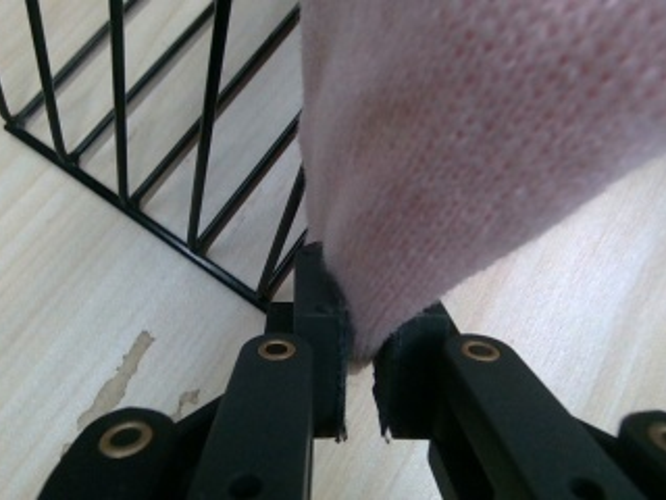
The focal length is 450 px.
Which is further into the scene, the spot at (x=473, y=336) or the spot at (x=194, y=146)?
The spot at (x=194, y=146)
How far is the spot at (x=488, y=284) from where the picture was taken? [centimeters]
17.5cm
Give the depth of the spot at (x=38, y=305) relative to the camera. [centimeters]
16.3cm
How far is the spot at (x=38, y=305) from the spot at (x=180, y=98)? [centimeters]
10.0cm
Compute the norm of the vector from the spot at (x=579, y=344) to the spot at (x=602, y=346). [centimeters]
0.8cm
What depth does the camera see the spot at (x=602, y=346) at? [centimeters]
17.2cm
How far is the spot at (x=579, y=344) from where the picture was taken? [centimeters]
17.1cm
